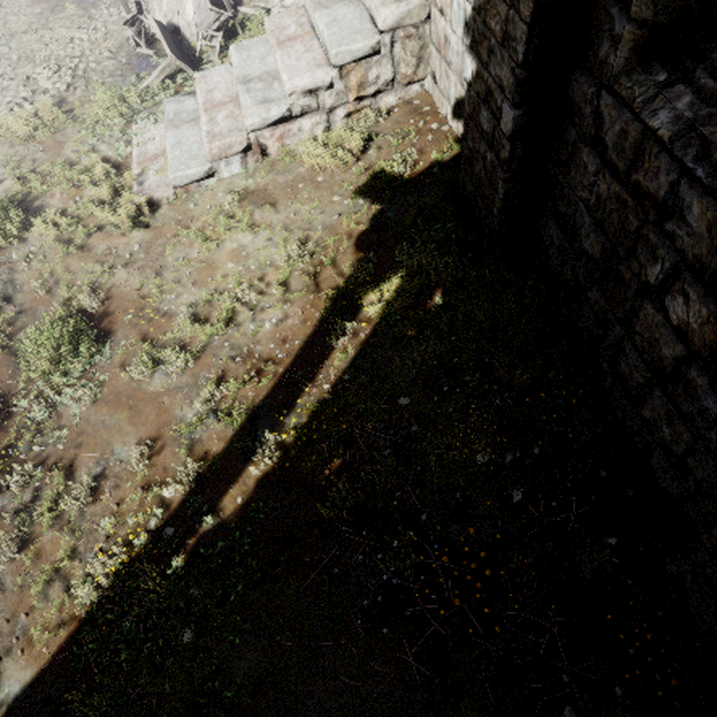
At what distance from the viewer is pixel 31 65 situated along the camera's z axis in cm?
1220

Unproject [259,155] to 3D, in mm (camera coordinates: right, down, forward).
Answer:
(-1699, -3314, 8723)

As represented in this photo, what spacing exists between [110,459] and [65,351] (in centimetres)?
221

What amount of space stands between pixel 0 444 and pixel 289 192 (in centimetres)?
556

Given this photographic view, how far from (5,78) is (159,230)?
752 centimetres

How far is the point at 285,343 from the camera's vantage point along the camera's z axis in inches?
264

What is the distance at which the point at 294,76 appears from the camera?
8078mm

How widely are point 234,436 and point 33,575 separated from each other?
279 cm

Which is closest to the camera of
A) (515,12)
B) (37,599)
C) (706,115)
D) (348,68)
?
(706,115)

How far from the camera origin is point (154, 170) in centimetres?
902

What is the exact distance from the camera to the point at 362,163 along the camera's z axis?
780cm

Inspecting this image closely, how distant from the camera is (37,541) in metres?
5.67

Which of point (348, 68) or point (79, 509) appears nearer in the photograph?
point (79, 509)

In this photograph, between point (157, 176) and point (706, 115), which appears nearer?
point (706, 115)

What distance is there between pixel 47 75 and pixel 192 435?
10.5 meters

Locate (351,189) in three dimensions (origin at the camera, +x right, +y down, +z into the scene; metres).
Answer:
(-0.16, -2.36, 7.59)

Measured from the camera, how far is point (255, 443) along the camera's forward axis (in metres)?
5.79

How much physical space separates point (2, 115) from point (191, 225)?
262 inches

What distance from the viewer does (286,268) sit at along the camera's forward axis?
23.7ft

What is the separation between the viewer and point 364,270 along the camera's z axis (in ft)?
22.7

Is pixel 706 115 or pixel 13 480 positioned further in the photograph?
pixel 13 480

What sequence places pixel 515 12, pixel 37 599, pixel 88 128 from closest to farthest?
1. pixel 515 12
2. pixel 37 599
3. pixel 88 128

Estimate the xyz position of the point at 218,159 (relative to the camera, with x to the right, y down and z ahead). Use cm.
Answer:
(-233, -322, 854)
